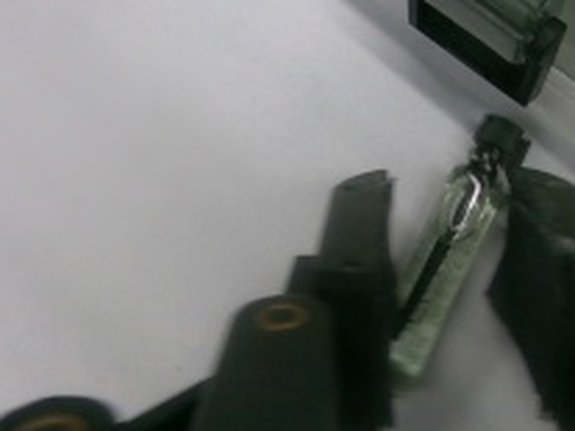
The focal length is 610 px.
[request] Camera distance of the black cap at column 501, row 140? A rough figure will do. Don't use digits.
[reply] one hundred one millimetres
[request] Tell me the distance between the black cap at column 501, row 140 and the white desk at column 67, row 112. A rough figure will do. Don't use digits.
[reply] eighty-five millimetres
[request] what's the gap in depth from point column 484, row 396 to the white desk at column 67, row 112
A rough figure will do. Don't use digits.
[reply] thirty-one millimetres
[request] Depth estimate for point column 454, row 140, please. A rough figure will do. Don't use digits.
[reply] one hundred eight millimetres
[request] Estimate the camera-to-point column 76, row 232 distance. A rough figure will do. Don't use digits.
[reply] one hundred twenty-seven millimetres
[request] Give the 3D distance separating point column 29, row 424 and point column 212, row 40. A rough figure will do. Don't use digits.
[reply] eighty-one millimetres
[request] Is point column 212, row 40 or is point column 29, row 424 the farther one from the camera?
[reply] point column 212, row 40
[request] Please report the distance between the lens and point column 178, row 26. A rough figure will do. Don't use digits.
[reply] one hundred twenty-seven millimetres
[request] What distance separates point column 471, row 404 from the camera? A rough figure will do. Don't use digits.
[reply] one hundred one millimetres
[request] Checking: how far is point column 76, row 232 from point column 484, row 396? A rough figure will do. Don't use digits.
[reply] eighty-four millimetres
